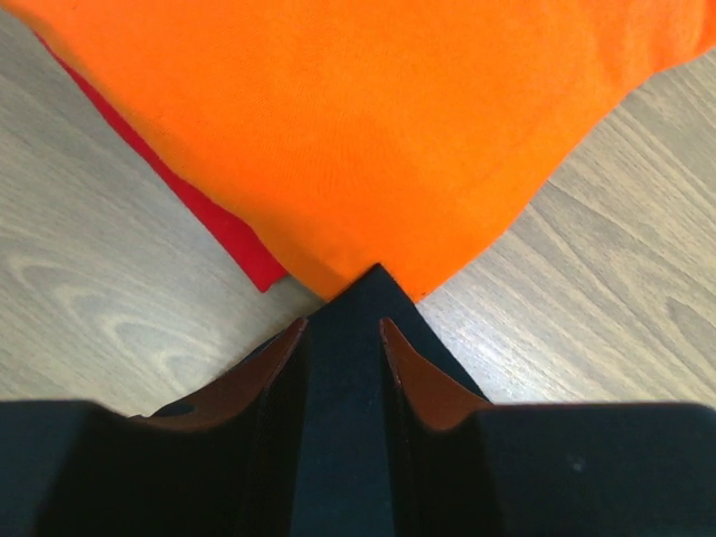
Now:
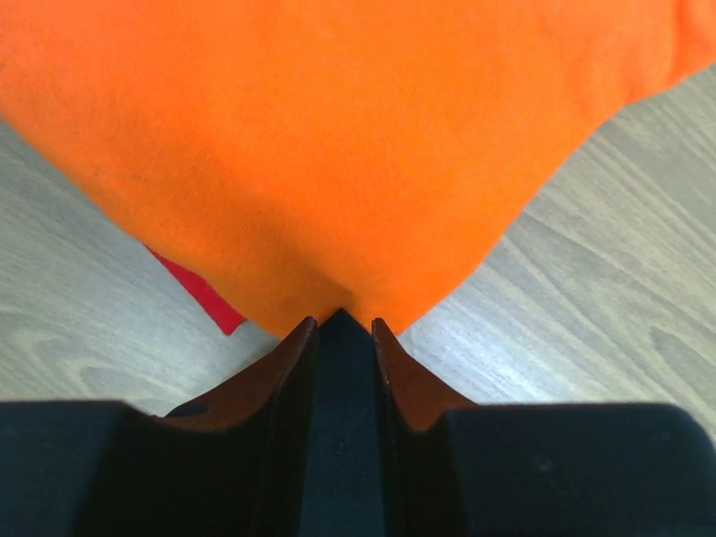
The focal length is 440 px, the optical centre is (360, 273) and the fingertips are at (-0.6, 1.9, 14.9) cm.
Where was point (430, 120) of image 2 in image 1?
[472, 77]
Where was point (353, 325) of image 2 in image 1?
[386, 284]
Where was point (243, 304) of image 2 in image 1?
[286, 254]
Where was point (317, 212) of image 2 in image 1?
[363, 162]
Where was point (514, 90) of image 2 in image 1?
[551, 52]
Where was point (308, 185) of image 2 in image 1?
[356, 136]
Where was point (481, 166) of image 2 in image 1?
[516, 126]
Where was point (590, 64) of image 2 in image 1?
[624, 29]
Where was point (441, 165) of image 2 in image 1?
[479, 123]
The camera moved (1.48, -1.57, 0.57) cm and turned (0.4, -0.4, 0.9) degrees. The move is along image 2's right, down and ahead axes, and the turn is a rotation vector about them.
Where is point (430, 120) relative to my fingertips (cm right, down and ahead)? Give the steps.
In image 1: (472, 77)
Lens distortion: small
Corrected for the turn = (472, 77) rotated by (-0.4, 0.4, -0.9) degrees = (472, 79)
Shift in x = 472 − 430 = 42 px
Pixels from centre = 472 − 360 = 112 px
Depth = (focal length × move right − pixels from centre × move ahead) / shift = (440 × 1.48 − 112 × 0.57) / 42 = (651.2 − 63.84) / 42 = 587.36 / 42 = 14.0 cm
Right of the camera = (x − centre x) × depth / focal length = (430 − 360) × 14.0 / 440 = 2.2 cm
Down from the camera = (y − centre y) × depth / focal length = (120 − 273) × 14.0 / 440 = -4.9 cm
Offset = (right, down, depth) − fingertips = (2.2, -4.9, 14.0) − (-0.6, 1.9, 14.9) = (2.8, -6.8, -0.9) cm
Would the fingertips close on that exact spot? no
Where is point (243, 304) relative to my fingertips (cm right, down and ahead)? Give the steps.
In image 1: (286, 254)
Lens distortion: small
Corrected for the turn = (286, 254) rotated by (-0.4, 0.4, -0.9) degrees = (289, 258)
Shift in x = 289 − 243 = 46 px
Pixels from centre = 289 − 360 = -71 px
Depth = (focal length × move right − pixels from centre × move ahead) / shift = (440 × 1.48 − (-71) × 0.57) / 46 = (651.2 − (-40.47)) / 46 = 691.67 / 46 = 15.0 cm
Right of the camera = (x − centre x) × depth / focal length = (243 − 360) × 15.0 / 440 = -4.0 cm
Down from the camera = (y − centre y) × depth / focal length = (304 − 273) × 15.0 / 440 = 1.1 cm
Offset = (right, down, depth) − fingertips = (-4.0, 1.1, 15.0) − (-0.6, 1.9, 14.9) = (-3.4, -0.8, 0.1) cm
Would the fingertips close on that exact spot? maybe
